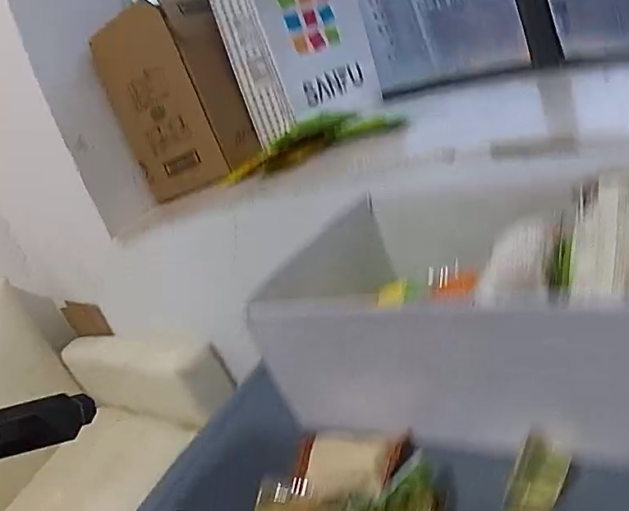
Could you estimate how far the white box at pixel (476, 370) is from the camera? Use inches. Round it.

That's 11 in.

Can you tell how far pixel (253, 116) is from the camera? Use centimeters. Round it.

Close to 94 cm.

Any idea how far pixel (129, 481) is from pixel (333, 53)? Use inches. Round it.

About 37 in apart.

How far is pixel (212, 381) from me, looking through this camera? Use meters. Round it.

The camera is 0.95 m from pixel (212, 381).

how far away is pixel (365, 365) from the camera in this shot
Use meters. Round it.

0.32 m, roughly.

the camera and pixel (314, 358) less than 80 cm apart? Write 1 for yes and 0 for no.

1

